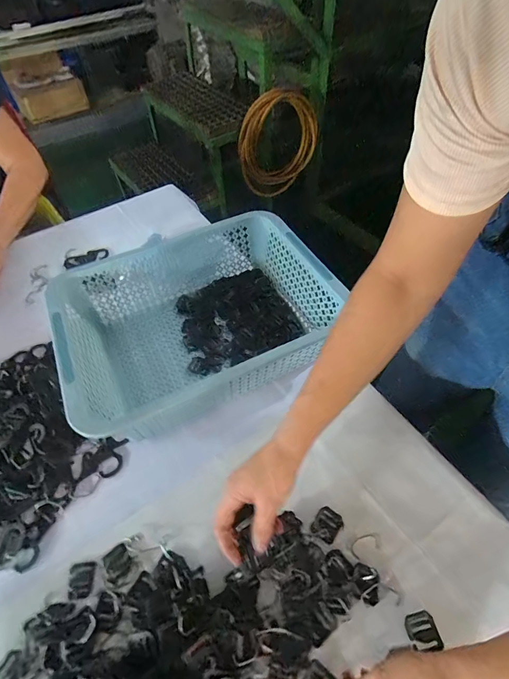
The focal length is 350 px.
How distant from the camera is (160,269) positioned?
606 mm

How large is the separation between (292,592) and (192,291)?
484 mm

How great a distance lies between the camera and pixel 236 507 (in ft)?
1.146

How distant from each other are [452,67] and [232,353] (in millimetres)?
449

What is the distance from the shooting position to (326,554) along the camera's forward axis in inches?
15.93

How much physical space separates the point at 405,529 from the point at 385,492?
46 mm

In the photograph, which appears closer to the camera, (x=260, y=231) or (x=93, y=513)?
(x=93, y=513)

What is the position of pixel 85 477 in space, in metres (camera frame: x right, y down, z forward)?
(-0.227, 0.186, 0.470)

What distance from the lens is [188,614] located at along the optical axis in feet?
1.198

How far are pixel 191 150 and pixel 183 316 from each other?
3.993 ft

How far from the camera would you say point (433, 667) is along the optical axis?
271mm

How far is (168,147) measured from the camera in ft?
5.007

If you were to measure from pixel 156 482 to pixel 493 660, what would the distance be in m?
0.372

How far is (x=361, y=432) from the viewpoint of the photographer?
0.510 m

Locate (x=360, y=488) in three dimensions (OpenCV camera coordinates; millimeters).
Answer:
(140, 195, 458)

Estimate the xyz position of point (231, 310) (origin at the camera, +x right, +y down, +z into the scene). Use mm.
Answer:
(-41, -53, 635)

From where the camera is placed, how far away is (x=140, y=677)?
13.02 inches

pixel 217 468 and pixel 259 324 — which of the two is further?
pixel 259 324

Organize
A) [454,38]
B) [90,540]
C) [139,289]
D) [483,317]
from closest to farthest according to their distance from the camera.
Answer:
1. [454,38]
2. [90,540]
3. [483,317]
4. [139,289]

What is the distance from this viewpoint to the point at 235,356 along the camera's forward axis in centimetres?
57.7

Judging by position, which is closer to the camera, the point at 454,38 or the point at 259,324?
the point at 454,38

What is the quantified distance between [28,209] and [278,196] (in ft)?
3.848

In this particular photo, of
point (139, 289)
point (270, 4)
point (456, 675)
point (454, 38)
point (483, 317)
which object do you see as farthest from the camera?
point (270, 4)
